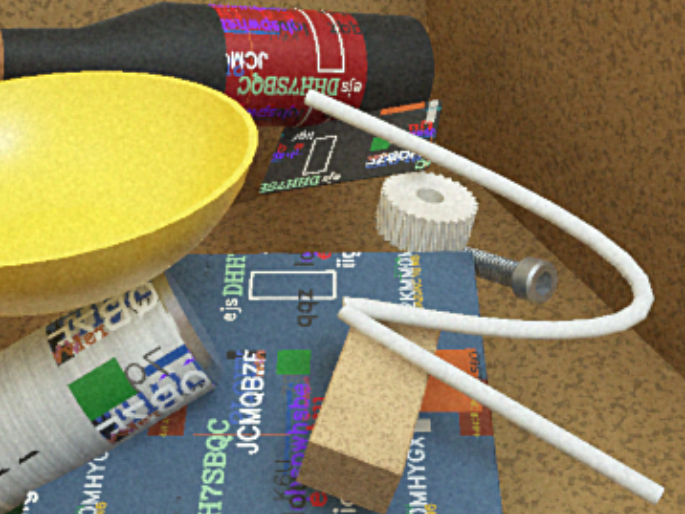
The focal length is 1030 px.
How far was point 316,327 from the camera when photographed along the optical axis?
16.56 inches

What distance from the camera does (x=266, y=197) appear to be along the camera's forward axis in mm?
659

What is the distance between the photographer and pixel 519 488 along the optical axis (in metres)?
0.456

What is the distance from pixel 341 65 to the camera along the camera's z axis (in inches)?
19.69

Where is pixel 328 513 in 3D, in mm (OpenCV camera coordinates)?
(-5, 89, 366)

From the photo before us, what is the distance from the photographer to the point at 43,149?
1.418 feet

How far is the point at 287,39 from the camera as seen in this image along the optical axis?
488 millimetres

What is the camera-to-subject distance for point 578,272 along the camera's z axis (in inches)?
22.10

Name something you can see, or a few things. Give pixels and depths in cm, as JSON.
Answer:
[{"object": "can", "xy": [27, 419], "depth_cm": 36.0}, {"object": "box", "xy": [368, 421], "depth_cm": 35.0}, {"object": "bowl", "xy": [33, 190], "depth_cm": 42.5}]

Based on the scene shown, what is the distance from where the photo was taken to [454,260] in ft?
1.453

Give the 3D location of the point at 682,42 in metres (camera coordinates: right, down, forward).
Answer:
(0.136, -0.086, 0.413)
